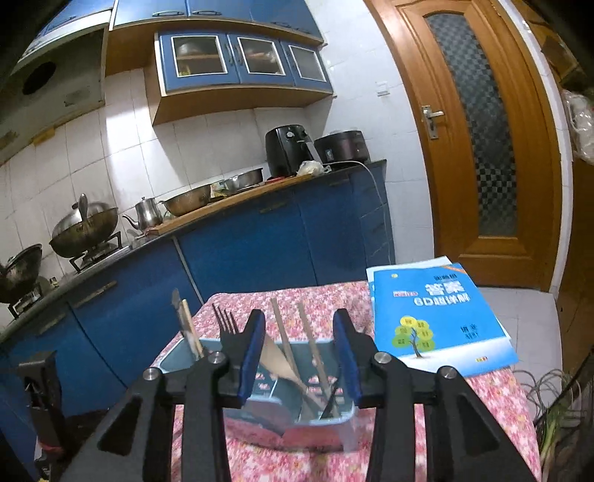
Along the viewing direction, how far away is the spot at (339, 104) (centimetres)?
The spot at (339, 104) sits about 126.5 cm away.

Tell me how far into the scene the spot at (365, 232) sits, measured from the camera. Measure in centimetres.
The camera is 119.9 cm from the spot at (365, 232).

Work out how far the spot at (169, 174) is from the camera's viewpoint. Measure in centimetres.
Roughly 94.4 cm.

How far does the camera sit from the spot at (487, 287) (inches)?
Close to 39.0 in.

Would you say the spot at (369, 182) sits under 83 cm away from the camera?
No

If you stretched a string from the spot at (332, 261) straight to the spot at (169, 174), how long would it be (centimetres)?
Looks like 90.4 cm.

